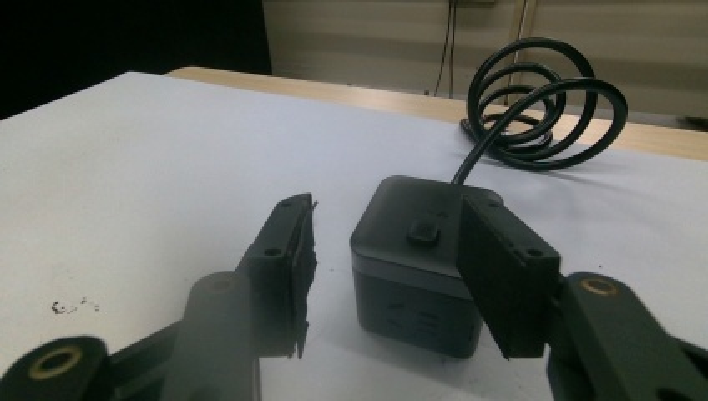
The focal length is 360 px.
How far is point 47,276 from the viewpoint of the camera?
226mm

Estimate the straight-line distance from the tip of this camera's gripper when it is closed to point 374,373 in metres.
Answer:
0.09

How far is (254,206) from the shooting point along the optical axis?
0.27m

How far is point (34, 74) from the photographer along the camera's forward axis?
0.71 metres

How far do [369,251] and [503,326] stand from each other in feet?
0.25

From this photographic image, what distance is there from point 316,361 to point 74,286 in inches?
6.33

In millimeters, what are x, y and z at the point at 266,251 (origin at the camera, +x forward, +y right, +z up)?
(81, -19, -11)

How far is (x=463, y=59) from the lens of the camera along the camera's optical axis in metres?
1.33

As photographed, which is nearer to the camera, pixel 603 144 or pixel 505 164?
pixel 603 144

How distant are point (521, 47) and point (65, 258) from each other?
34.7cm

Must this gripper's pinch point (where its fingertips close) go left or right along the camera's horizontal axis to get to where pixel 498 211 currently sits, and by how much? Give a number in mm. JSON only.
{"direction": "right", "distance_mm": 27}

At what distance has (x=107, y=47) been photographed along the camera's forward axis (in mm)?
810

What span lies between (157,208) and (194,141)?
0.10 m

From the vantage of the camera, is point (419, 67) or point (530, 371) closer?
point (530, 371)

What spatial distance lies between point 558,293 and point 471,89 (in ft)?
0.82

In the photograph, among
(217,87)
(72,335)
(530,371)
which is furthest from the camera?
(217,87)

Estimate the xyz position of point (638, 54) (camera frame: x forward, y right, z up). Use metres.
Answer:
(1.117, 0.889, 0.457)

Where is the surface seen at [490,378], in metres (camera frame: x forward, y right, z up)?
(0.159, 0.061, -0.078)

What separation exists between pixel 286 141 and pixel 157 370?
0.962 ft

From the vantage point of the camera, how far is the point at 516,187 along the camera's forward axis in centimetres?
26.5

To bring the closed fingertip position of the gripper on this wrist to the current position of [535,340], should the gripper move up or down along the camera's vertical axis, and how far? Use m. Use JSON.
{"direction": "down", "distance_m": 0.020}

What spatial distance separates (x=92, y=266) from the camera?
230 mm

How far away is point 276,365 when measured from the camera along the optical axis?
0.17 meters

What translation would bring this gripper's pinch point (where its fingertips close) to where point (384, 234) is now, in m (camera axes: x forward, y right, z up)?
(0.041, 0.005, -0.006)

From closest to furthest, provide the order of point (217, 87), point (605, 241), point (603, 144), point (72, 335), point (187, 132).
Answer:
point (72, 335) → point (605, 241) → point (603, 144) → point (187, 132) → point (217, 87)

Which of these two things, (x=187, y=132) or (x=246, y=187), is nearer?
(x=246, y=187)

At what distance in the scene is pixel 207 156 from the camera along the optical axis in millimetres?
330
